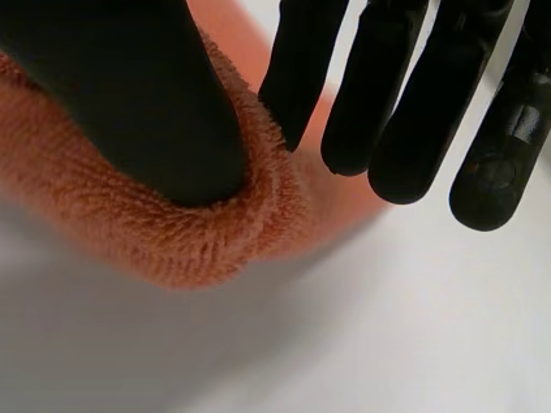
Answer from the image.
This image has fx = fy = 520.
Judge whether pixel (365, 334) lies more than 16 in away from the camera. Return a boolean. false
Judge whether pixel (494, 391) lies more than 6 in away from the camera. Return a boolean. true
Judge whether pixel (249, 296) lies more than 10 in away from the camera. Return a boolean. false
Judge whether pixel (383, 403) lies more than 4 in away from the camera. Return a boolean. true
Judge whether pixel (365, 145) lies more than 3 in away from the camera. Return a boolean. true
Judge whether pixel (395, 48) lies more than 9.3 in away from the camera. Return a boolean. false
